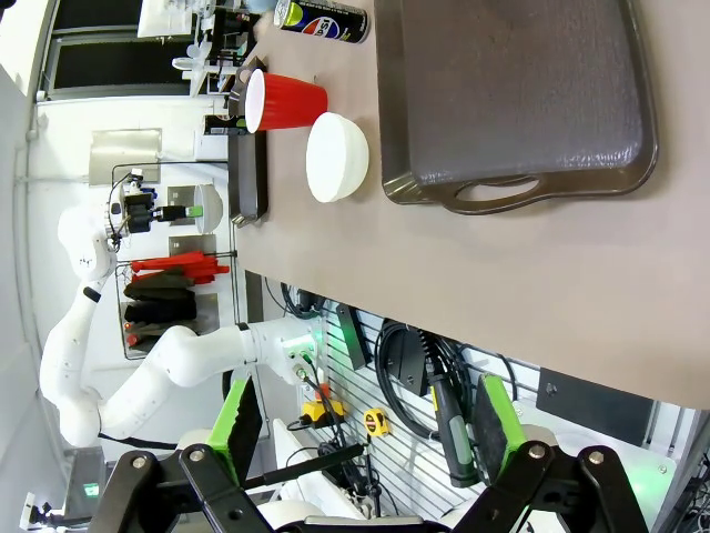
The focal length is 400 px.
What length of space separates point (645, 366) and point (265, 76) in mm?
551

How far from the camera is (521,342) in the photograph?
31.3 cm

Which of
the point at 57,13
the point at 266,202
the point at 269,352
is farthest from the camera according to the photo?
the point at 57,13

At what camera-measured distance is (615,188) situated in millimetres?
208

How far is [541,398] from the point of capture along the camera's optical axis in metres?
0.444

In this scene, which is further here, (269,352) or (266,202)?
(269,352)

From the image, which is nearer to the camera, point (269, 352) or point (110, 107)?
point (269, 352)

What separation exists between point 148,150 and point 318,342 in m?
3.543

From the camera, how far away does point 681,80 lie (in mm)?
169

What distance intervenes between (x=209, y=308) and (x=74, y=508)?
101.87 inches

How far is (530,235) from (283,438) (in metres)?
1.110

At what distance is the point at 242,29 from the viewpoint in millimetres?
2826

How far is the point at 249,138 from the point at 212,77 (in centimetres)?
266.8

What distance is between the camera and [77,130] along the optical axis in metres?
3.122

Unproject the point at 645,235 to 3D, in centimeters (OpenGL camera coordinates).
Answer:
(18.3, 2.5, -21.3)

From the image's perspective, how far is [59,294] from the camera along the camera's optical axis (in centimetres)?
328.2

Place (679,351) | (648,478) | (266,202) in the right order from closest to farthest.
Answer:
(679,351)
(648,478)
(266,202)

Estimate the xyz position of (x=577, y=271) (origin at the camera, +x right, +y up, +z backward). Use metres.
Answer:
(0.156, 0.003, -0.262)

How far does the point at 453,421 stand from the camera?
54.7 cm

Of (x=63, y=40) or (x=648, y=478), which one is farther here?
(x=63, y=40)

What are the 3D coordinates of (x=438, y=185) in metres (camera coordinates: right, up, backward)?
(0.075, 0.086, -0.376)

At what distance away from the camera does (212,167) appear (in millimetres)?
3912

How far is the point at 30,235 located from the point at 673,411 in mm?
4550
